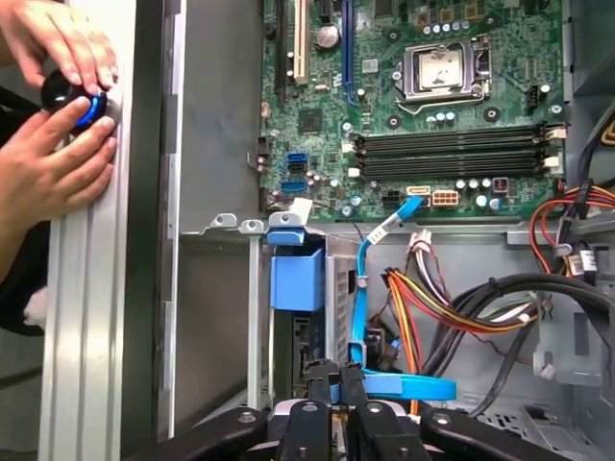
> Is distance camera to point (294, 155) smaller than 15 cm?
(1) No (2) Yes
1
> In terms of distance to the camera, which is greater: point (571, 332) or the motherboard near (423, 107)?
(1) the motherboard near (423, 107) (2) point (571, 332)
1
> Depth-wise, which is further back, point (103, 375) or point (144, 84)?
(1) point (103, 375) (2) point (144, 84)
1
